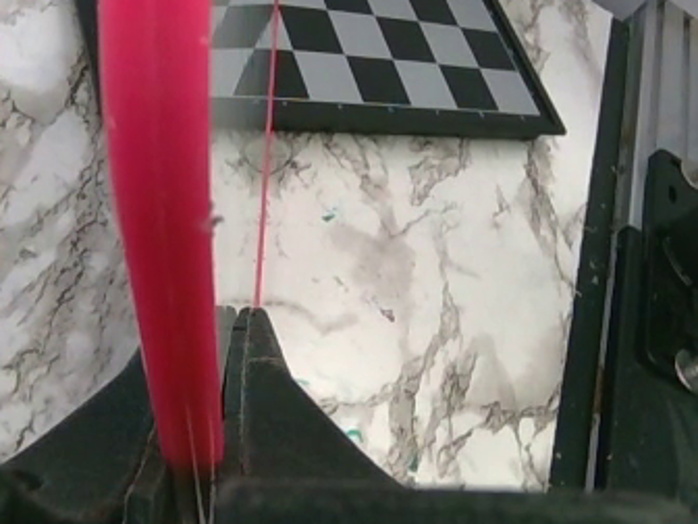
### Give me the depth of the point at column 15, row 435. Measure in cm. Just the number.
30.3

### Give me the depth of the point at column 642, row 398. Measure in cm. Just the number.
49.2

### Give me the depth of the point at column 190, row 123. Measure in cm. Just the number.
5.9

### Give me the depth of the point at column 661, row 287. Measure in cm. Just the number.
54.0

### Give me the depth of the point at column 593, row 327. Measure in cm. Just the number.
50.5

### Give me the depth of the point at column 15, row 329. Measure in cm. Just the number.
32.2

